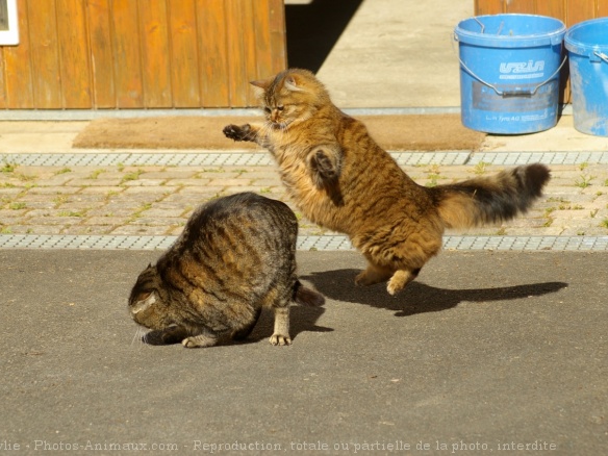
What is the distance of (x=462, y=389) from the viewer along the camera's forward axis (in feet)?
35.3

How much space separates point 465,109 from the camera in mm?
20580

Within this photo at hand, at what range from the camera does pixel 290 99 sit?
1302cm

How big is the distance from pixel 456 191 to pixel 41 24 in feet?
33.0

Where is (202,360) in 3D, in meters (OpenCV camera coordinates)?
(-0.56, 0.73, 11.79)

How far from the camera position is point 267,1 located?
843 inches

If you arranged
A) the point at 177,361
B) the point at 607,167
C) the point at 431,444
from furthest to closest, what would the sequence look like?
the point at 607,167 > the point at 177,361 > the point at 431,444

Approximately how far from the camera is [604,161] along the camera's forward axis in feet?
60.3

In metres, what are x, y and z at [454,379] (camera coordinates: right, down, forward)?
(0.78, 0.78, 11.03)

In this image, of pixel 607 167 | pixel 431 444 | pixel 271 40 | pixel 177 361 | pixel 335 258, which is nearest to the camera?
pixel 431 444

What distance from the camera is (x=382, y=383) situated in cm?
1100

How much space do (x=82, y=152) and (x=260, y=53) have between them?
2227mm

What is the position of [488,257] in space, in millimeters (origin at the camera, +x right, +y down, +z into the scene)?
(1274, 205, 14759)

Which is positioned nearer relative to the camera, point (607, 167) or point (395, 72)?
point (607, 167)

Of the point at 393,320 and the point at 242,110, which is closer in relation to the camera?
the point at 393,320

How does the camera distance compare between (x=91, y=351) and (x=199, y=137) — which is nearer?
(x=91, y=351)

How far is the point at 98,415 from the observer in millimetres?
10546

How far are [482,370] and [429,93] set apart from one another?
12287mm

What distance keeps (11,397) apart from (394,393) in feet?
6.52

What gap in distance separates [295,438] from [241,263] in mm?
2074

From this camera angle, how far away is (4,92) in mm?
22716

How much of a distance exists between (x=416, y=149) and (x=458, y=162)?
0.86 meters

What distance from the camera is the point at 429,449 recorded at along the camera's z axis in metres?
9.57
